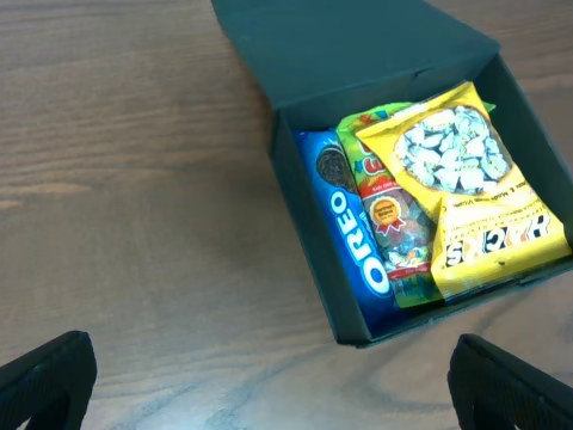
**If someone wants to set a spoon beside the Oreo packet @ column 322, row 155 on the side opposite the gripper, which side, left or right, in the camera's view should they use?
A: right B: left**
A

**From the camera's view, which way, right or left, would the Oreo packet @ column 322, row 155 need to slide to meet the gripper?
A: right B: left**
B

